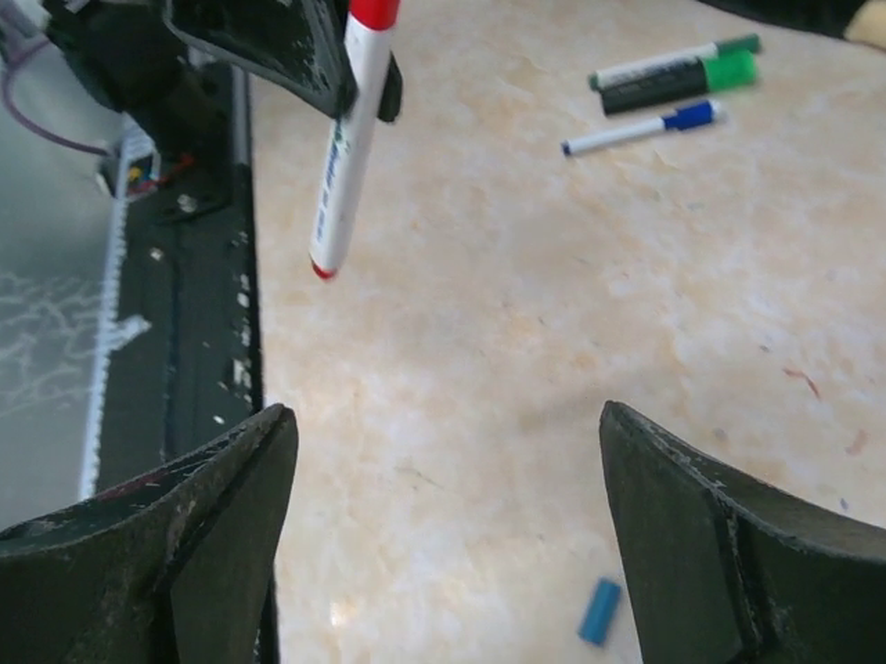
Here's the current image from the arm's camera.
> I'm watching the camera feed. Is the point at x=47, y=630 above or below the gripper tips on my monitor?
Below
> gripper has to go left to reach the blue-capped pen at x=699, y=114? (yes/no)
No
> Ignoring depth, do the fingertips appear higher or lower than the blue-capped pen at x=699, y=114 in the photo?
Lower
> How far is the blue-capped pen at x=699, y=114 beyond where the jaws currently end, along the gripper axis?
30.0 cm
